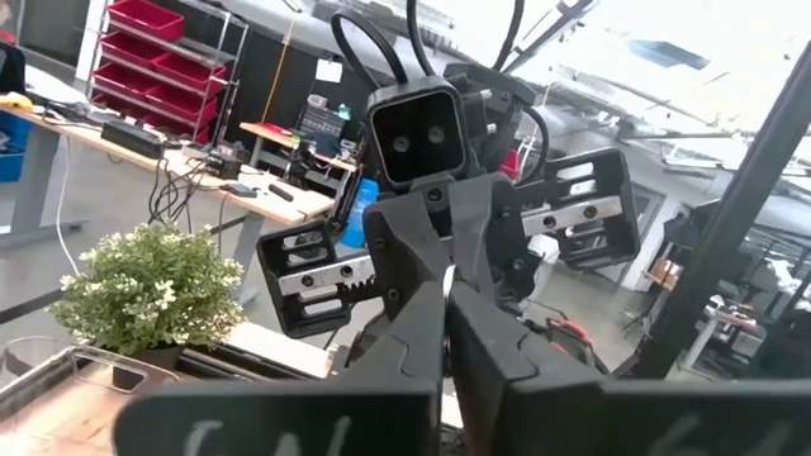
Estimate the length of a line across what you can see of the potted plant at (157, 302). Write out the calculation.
True size ≈ 16.6 cm
Endpoints: (100, 242), (199, 345)
Apparent size = √((199 - 100)² + (345 - 242)²) = 143 px
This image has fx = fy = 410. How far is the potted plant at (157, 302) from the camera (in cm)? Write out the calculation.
Depth = focal length · true size / apparent size = 410 · 16.6 / 143 = 47.6 cm
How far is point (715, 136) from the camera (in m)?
4.582
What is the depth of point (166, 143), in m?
2.000
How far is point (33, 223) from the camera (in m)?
2.255
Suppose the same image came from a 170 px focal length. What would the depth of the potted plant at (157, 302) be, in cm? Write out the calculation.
Depth = focal length · true size / apparent size = 170 · 16.6 / 143 = 19.7 cm
